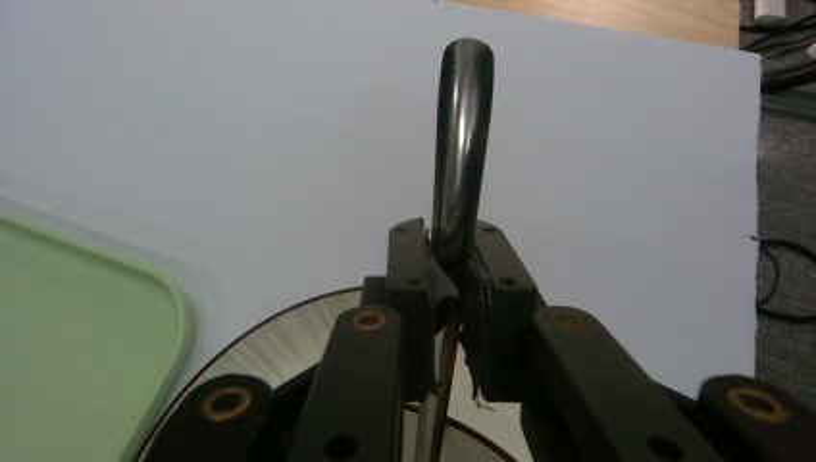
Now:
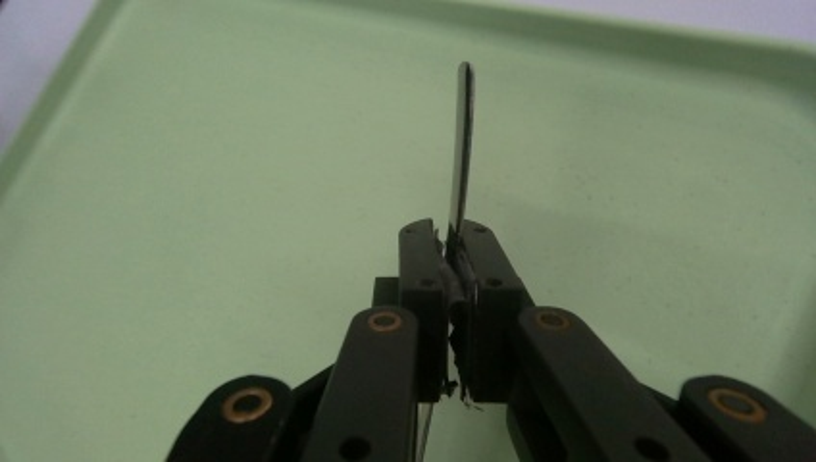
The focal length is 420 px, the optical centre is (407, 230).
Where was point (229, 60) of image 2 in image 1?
out of view
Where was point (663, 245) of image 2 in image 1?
[89, 390]
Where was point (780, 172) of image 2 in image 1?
[158, 340]
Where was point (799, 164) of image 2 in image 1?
[166, 336]
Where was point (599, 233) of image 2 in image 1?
[56, 385]
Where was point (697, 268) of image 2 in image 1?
[103, 404]
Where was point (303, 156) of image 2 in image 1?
out of view
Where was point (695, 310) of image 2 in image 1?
[93, 432]
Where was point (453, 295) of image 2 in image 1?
on the gripper
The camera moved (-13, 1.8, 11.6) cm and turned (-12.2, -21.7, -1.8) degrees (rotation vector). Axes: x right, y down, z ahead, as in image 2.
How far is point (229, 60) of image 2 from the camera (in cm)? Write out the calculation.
Match in image 1: out of view, so can't triangulate
Estimated depth ≈ 21.0 cm
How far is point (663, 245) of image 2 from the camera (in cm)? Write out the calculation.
Match in image 1: (89, 390)
Lens distortion: small
Corrected for the turn = (89, 390) rotated by (12.2, 21.7, 1.8) degrees = (297, 269)
Shift in x = 297 - 663 = -366 px
Pixels from centre = 297 - 407 = -110 px
Depth = (focal length * move right - pixels from centre * move ahead) / shift = (420 * (-13) - (-110) * 11.6) / (-366) = (-5460 - (-1276)) / (-366) = -4184 / (-366) = 11.4 cm
